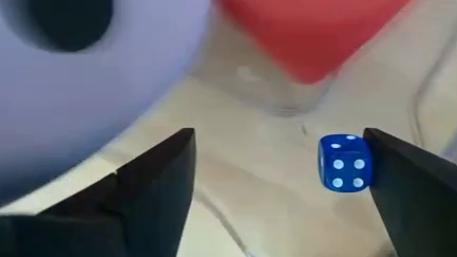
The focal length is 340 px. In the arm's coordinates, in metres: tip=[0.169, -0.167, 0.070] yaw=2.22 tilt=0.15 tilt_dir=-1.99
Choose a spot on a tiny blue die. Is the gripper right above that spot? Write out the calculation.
Tiny blue die: at (345, 162)
Spot straight below the gripper: (282, 85)
Offset right in the picture ≈ 0.017 m
Offset up in the picture ≈ 0.001 m
Picture right, in the arm's axes = (cos(yaw), sin(yaw)) = (cos(2.22), sin(2.22)) = (-0.605, 0.797)
Picture up, in the arm's axes = (-sin(yaw), cos(yaw)) = (-0.797, -0.605)
Move = offset right × picture right + offset up × picture up = 0.017 × (-0.605, 0.797) + 0.001 × (-0.797, -0.605) = (-0.011, 0.013) m
Target = tip + move = (0.169, -0.167) + (-0.011, 0.013) = (0.158, -0.154) m
Distance to move = √((-0.011)² + 0.013²) = 0.017 m
Lined up (within 0.02 m)? 0.017 < 0.02, so yes
